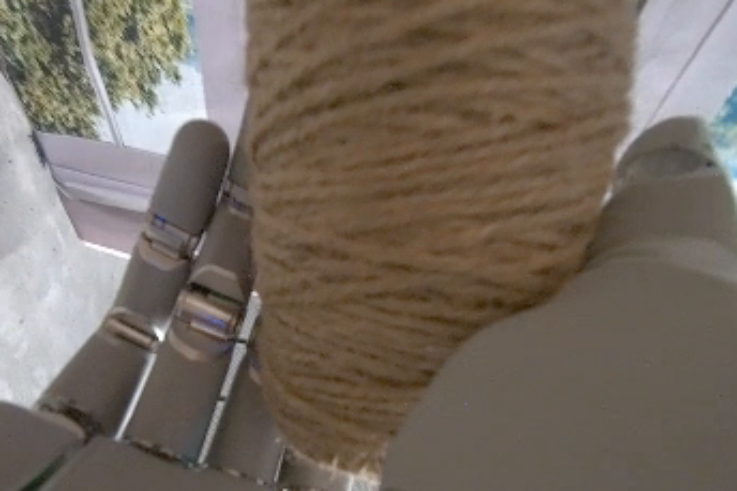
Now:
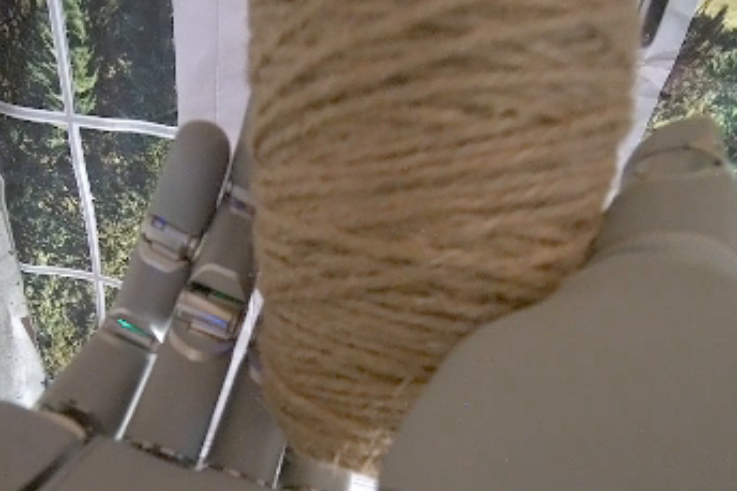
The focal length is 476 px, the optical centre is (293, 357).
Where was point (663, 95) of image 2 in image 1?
out of view
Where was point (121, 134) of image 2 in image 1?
out of view
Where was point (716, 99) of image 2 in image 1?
out of view
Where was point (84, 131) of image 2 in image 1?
out of view
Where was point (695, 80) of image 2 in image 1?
out of view
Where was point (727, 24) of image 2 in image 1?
out of view
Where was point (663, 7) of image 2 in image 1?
out of view
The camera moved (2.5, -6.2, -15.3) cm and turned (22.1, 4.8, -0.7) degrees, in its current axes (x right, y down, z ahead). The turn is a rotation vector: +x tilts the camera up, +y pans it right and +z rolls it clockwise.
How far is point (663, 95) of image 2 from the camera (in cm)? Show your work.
Same point in image 1: out of view, so can't triangulate
Depth ≈ 45.2 cm
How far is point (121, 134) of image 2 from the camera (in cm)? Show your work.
Same point in image 1: out of view, so can't triangulate
Depth ≈ 56.6 cm
